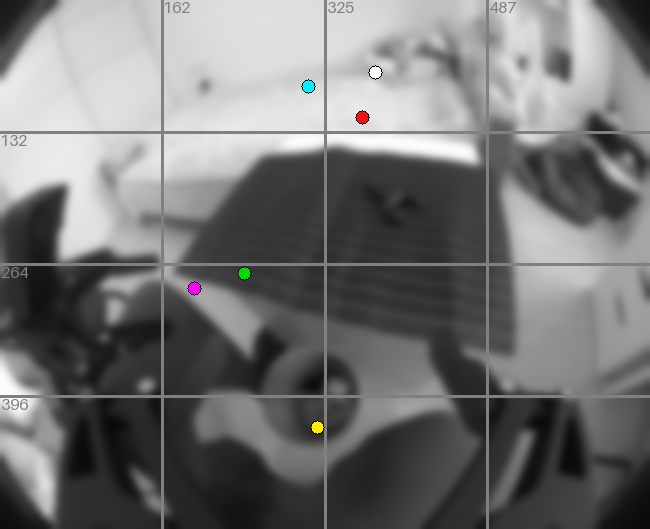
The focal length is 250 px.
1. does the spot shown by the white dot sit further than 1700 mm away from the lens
No.
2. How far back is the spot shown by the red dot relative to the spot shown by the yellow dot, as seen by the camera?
112 mm.
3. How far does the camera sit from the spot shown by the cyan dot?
1077 mm.
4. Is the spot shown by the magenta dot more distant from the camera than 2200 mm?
No.
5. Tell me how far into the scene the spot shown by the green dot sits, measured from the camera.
282 mm.
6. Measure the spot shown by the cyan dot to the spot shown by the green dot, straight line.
1235 mm.
